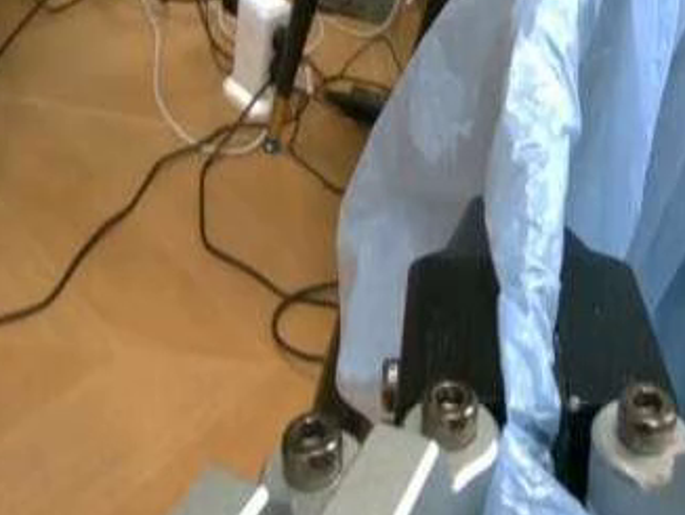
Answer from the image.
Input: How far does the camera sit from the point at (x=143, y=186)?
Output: About 116.4 cm.
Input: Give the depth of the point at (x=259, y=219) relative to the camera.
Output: About 117.3 cm.
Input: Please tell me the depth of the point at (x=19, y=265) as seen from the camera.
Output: About 102.9 cm.
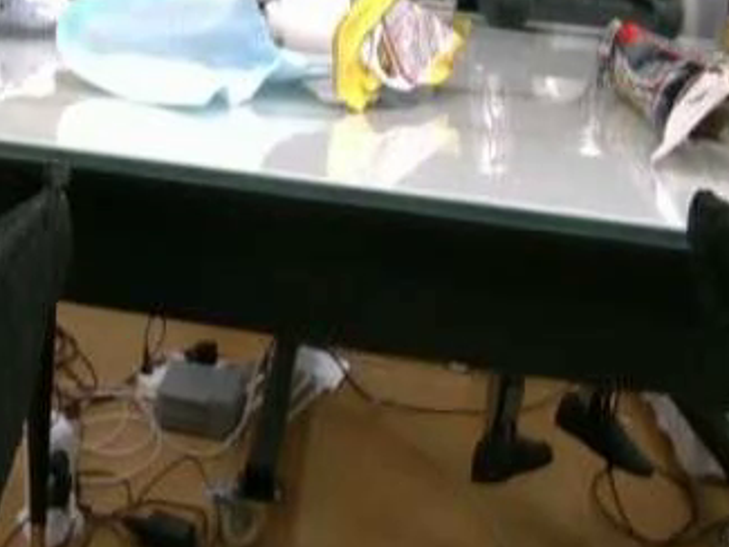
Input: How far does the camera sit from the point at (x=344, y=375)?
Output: About 198.9 cm.
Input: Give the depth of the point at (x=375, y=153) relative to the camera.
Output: About 28.4 cm.
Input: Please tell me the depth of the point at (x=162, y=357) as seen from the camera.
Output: About 189.6 cm.
